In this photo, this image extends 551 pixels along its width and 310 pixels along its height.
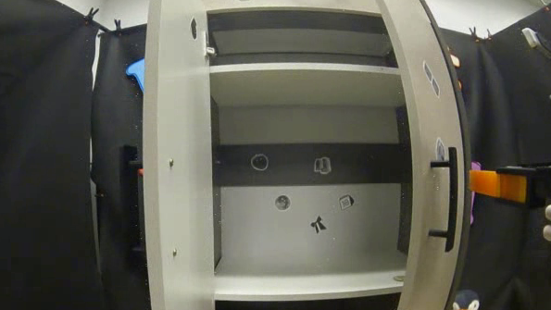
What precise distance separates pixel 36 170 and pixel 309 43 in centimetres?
89.5

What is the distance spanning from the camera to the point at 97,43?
1.014m

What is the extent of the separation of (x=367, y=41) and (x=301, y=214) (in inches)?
20.36

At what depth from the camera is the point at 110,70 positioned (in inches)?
40.24

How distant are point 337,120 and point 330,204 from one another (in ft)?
0.792

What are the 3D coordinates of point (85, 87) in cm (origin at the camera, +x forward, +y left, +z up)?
(93.4, 69.5, 32.3)

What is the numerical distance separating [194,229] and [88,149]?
86.5cm

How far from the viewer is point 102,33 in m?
1.032

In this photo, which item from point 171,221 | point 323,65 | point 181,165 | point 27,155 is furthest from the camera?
point 27,155

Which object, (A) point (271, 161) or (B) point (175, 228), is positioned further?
(A) point (271, 161)

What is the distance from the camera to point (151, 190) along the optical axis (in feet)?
0.718

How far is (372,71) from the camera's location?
0.514 meters

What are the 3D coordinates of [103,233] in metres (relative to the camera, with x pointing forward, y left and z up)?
(0.959, 0.657, -0.338)

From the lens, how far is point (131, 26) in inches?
41.99

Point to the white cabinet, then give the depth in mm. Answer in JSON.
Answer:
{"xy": [306, 135], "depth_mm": 743}

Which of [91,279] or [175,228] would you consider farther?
[91,279]

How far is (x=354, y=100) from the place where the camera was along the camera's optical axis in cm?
70.9

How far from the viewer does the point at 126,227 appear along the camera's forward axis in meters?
0.972
